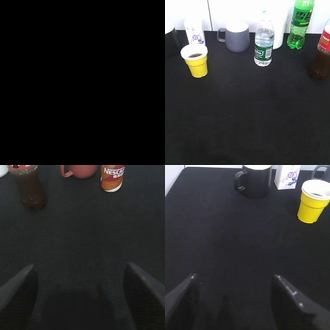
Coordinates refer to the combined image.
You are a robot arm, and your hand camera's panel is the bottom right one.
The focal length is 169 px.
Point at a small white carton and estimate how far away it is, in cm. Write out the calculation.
Pixel: (287, 176)
Opposite edges: (275, 177), (297, 177)
Size in the image = 297 - 275 = 22 px
Real size ≈ 6.8 cm
Distance = focal length × real size / size in the image = 169 × 6.8 / 22 = 52.2 cm
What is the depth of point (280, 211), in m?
0.457
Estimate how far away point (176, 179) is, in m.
0.579
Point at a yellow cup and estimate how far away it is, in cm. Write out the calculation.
Pixel: (315, 201)
Opposite edges: (301, 191), (324, 208)
Size in the image = √((324 - 301)² + (208 - 191)²) = 29 px
Real size ≈ 6.4 cm
Distance = focal length × real size / size in the image = 169 × 6.4 / 29 = 37.3 cm
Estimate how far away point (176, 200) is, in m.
0.499
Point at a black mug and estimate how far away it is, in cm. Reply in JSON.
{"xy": [256, 180], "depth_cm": 46.8}
